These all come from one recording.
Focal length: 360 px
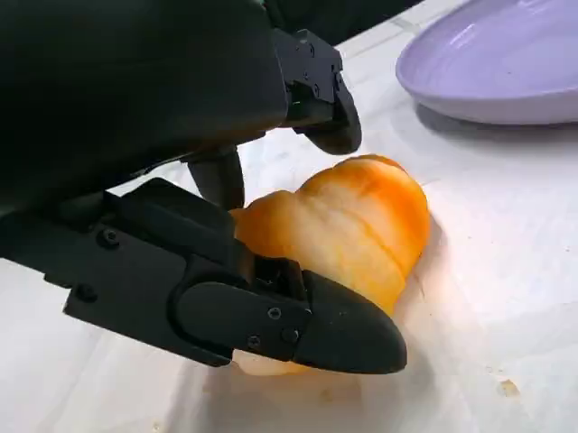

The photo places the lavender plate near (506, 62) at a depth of 22.7 centimetres.
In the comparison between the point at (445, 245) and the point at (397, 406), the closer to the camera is the point at (397, 406).
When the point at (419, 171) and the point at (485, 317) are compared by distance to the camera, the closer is the point at (485, 317).
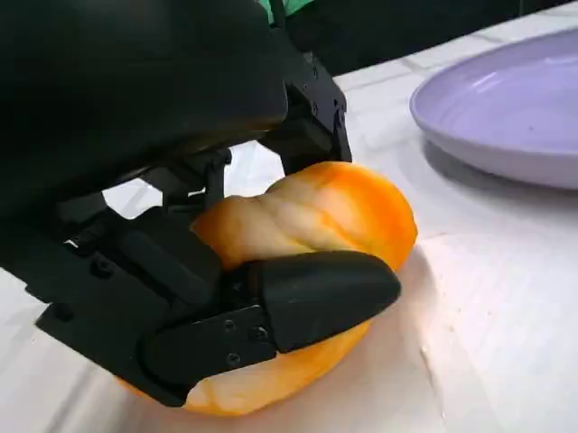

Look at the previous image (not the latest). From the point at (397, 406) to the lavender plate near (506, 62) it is 22.6 centimetres.
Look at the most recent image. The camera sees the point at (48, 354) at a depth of 16.9 centimetres.
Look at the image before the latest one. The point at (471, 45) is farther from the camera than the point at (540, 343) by 14.9 centimetres.
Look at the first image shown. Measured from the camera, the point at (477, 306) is 12.2 centimetres away.
